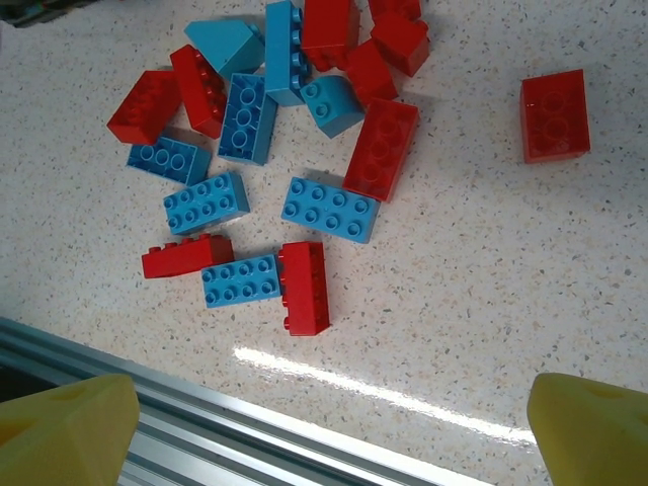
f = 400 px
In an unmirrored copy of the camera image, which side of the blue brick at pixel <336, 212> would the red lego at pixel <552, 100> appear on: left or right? right
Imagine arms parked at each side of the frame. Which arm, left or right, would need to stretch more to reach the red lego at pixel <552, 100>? left
